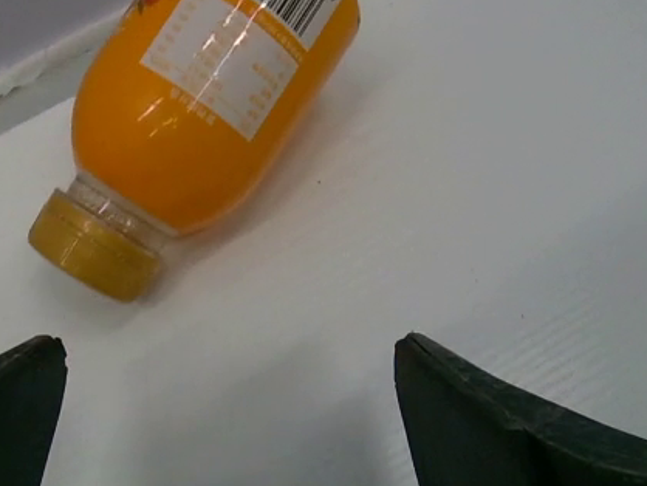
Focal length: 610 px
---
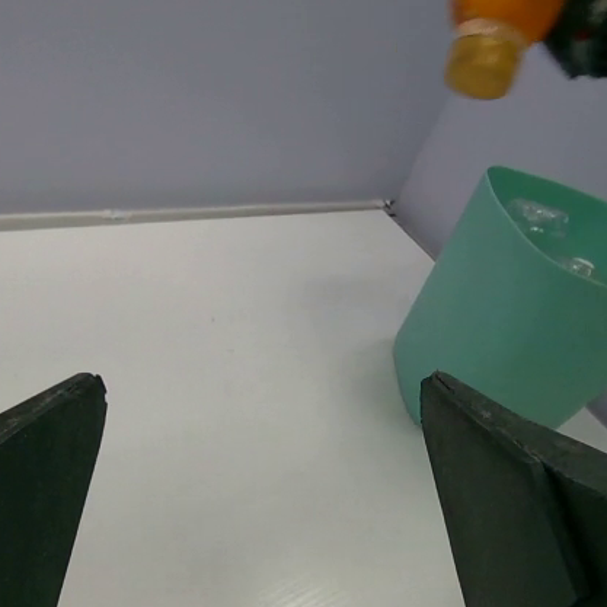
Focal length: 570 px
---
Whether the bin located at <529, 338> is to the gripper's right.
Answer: Yes
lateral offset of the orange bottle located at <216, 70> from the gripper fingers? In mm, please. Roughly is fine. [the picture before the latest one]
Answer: 3 mm to the left
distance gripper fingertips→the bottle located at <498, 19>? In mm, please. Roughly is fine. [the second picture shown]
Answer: Around 263 mm
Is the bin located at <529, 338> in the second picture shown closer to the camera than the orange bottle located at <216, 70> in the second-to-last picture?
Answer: No
